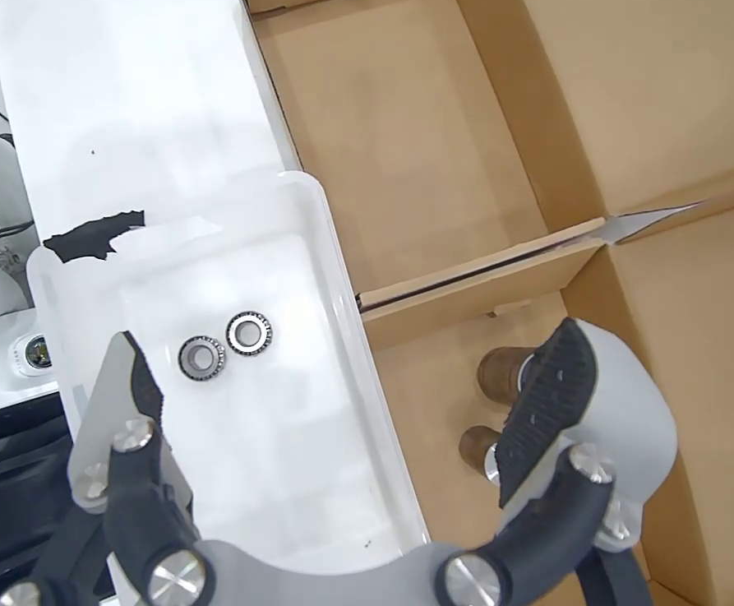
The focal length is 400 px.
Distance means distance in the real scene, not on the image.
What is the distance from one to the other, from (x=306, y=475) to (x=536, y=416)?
27.7 cm

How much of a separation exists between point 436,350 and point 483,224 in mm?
121

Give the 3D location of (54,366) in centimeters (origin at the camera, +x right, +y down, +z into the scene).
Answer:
(-19.3, 3.9, 22.4)

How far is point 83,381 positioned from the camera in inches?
9.44

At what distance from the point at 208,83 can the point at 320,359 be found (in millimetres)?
270

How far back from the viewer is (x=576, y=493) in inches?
2.85

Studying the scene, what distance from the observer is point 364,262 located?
1.126ft

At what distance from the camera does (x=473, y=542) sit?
1.101 ft

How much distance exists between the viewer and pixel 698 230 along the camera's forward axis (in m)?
0.276

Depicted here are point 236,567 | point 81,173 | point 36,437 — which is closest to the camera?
point 236,567

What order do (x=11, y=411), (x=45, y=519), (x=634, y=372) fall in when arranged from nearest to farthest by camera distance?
(x=634, y=372)
(x=11, y=411)
(x=45, y=519)

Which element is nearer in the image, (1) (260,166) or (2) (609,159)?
(2) (609,159)

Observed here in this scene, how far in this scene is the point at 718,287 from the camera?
273 millimetres

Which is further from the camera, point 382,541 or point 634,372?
point 382,541

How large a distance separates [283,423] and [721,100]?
0.436 m

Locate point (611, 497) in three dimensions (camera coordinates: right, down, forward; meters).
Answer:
(0.047, 0.037, 0.074)

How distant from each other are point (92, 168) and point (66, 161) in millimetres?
24

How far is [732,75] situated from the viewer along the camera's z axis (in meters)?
0.298

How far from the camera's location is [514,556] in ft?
0.208

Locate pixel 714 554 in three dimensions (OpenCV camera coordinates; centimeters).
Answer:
(26.5, 19.1, 28.3)

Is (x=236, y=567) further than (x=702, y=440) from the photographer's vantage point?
No

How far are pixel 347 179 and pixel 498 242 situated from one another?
0.481 ft

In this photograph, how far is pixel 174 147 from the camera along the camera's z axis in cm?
33.9
